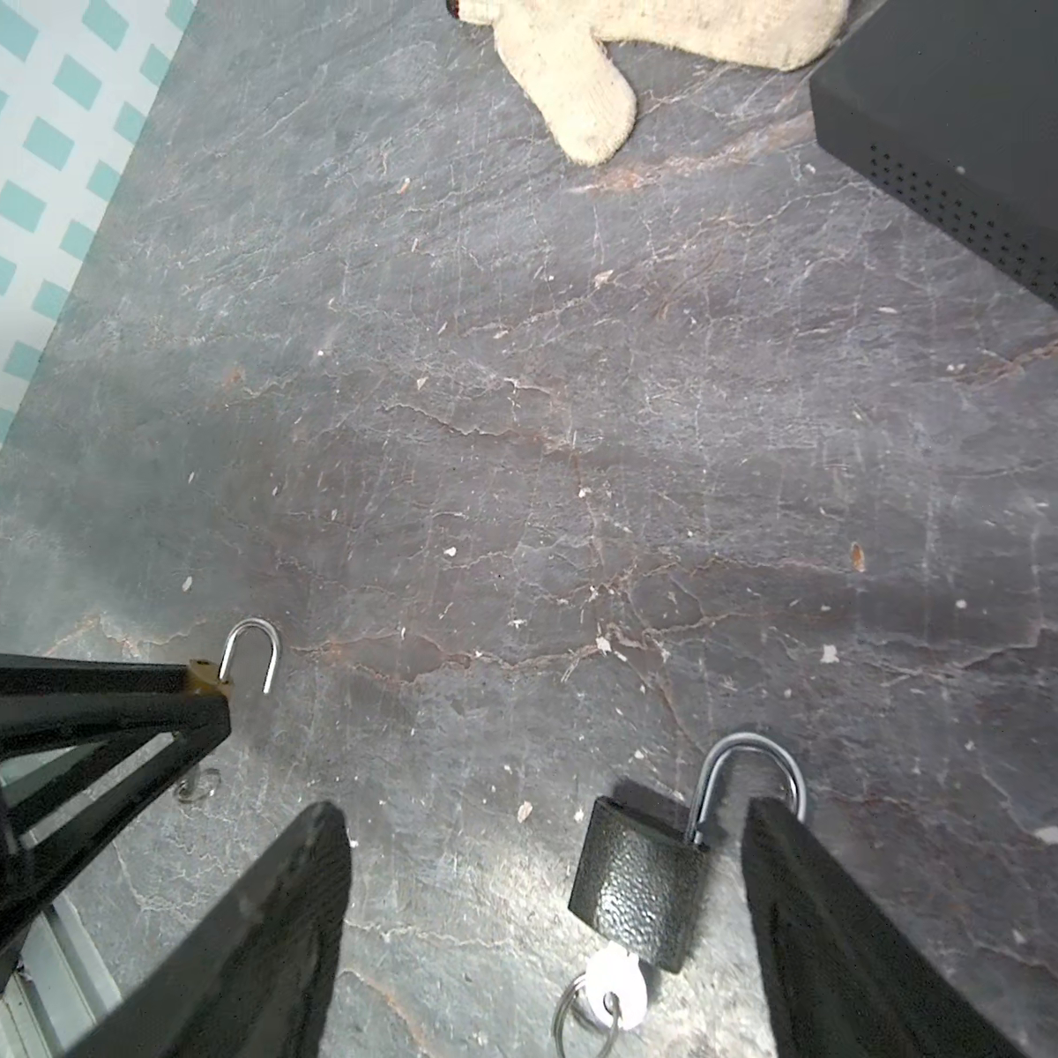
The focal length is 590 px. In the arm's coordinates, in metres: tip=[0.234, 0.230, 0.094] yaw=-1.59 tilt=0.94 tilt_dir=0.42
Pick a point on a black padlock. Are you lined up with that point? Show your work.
Black padlock: at (637, 883)
Spot straight below the gripper: (689, 801)
Error right in the image: about -0.014 m
Error up in the image: about -0.017 m
Image right, in the arm's axes = (cos(yaw), sin(yaw)) = (cos(-1.59), sin(-1.59)) = (-0.019, -1.000)
Image up, in the arm's axes = (-sin(yaw), cos(yaw)) = (1.000, -0.019)
Move = error right * image right + error up * image up = -0.014 * (-0.019, -1.000) + (-0.017) * (1.000, -0.019) = (-0.017, 0.014) m
Goal = tip + move = (0.234, 0.230) + (-0.017, 0.014) = (0.217, 0.244) m
Length of the move = sqrt((-0.017)^2 + 0.014^2) = 0.022 m
Lined up (within 0.02 m)? 0.022 >= 0.02, so no
